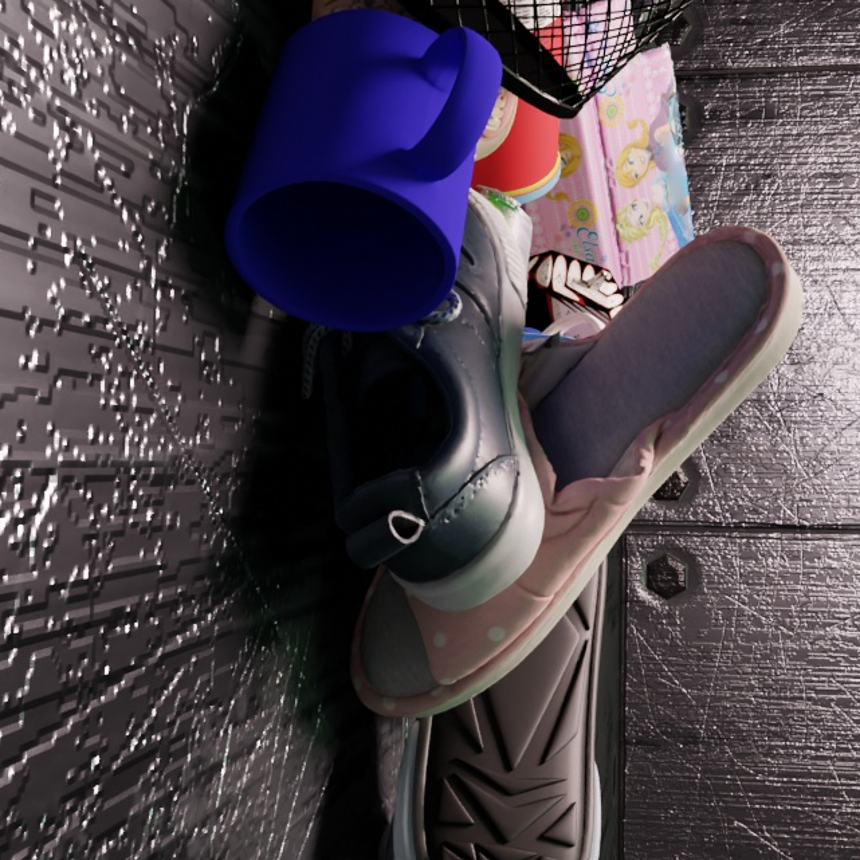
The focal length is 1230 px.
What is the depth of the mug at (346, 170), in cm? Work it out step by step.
Opposite edges: (397, 13), (324, 324)
True size across the view ≈ 11.3 cm
Apparent size = √((397 - 324)² + (324 - 13)²) = 319 px
Distance = focal length × true size / apparent size = 1230 × 11.3 / 319 = 43.6 cm
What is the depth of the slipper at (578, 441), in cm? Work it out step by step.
Opposite edges: (761, 233), (364, 704)
True size across the view ≈ 27.1 cm
Apparent size = √((761 - 364)² + (704 - 233)²) = 616 px
Distance = focal length × true size / apparent size = 1230 × 27.1 / 616 = 54.1 cm
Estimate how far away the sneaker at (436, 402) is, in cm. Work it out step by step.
Opposite edges: (472, 189), (491, 599)
True size across the view ≈ 17.2 cm
Apparent size = √((491 - 472)² + (599 - 189)²) = 410 px
Distance = focal length × true size / apparent size = 1230 × 17.2 / 410 = 51.6 cm
